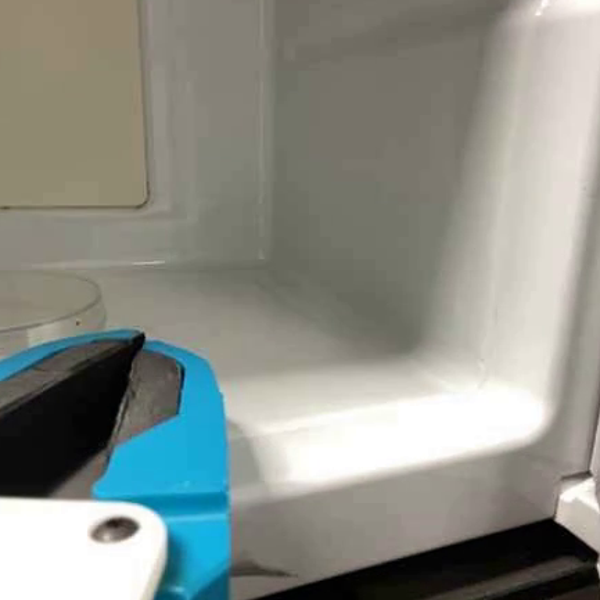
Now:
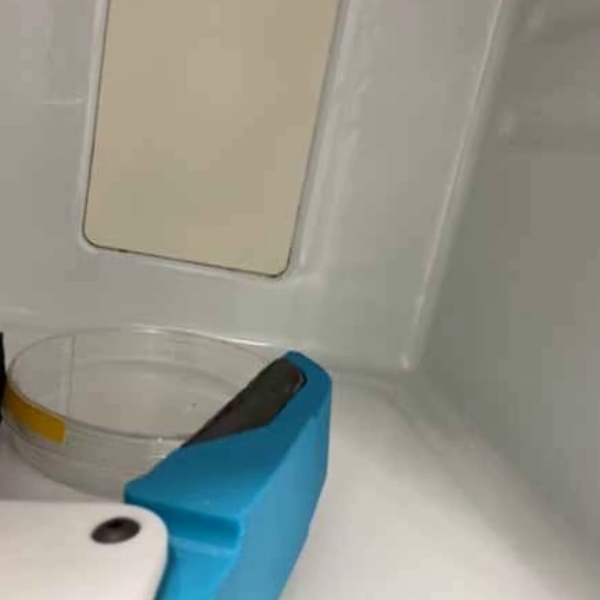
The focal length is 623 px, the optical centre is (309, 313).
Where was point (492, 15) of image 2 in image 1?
out of view
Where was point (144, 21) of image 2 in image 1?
out of view
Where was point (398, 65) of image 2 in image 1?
out of view
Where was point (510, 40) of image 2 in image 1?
out of view
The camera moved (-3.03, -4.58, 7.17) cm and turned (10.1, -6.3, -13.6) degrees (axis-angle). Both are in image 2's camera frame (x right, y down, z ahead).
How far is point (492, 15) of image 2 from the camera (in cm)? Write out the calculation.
Same point in image 1: out of view, so can't triangulate
Estimated depth ≈ 27.5 cm
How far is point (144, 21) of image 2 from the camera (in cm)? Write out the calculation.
Same point in image 1: out of view, so can't triangulate
Estimated depth ≈ 25.8 cm
